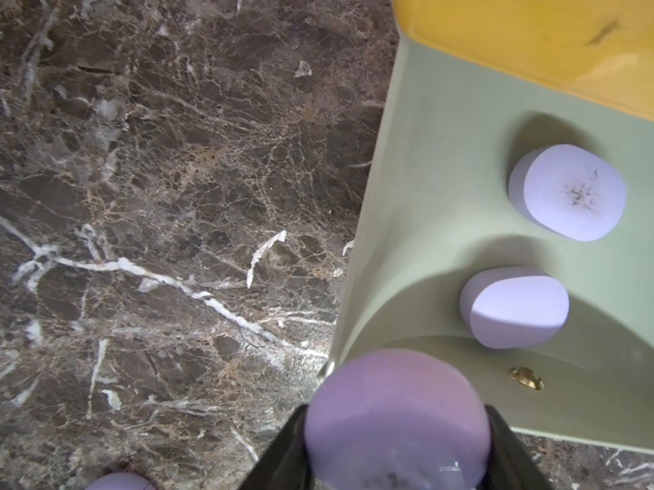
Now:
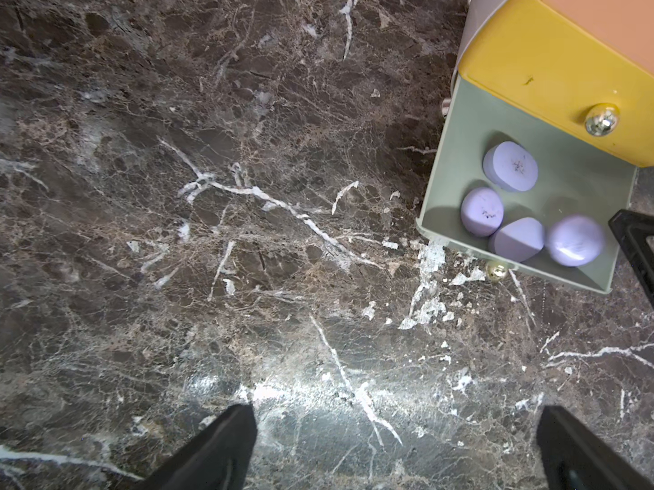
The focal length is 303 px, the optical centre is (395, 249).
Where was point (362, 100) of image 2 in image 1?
[279, 86]
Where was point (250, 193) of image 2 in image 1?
[116, 268]
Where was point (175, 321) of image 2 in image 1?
[51, 445]
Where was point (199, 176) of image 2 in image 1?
[37, 252]
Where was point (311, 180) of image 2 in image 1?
[207, 237]
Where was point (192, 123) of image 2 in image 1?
[7, 171]
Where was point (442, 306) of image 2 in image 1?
hidden
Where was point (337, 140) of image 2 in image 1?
[243, 166]
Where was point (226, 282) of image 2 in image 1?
[107, 393]
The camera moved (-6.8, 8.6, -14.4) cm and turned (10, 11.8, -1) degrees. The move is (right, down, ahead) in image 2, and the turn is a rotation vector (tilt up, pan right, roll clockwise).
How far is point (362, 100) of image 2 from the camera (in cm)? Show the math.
In image 1: (279, 86)
Lens distortion: small, but non-square pixels can throw off triangulation
Depth by eye ≈ 31.6 cm
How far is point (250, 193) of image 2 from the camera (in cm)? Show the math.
In image 1: (116, 268)
Lens distortion: small
With the camera's turn undone = (116, 268) rotated by (-10, -11.8, 1) degrees = (-42, 328)
Shift in x = -42 - 250 = -292 px
Pixels from centre = -42 - 395 = -437 px
Depth = (focal length · move right - pixels from centre · move ahead) / shift = (303 · (-6.8) - (-437) · (-14.4)) / (-292) = (-2060.4 - 6292.8) / (-292) = -8353.2 / (-292) = 28.6 cm
